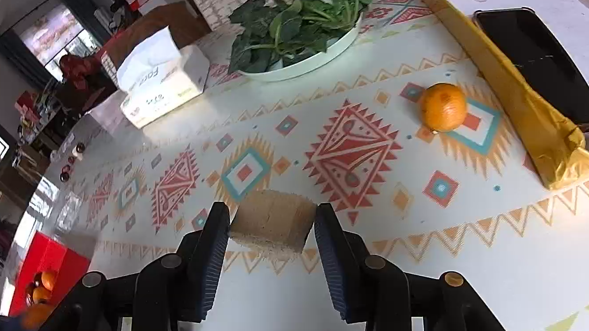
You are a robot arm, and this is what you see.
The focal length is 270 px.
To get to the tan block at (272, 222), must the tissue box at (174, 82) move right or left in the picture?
Right

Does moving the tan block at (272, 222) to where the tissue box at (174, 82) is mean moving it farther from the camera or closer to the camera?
Farther

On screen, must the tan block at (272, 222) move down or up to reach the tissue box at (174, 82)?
Up

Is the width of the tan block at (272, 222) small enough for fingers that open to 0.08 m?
Yes

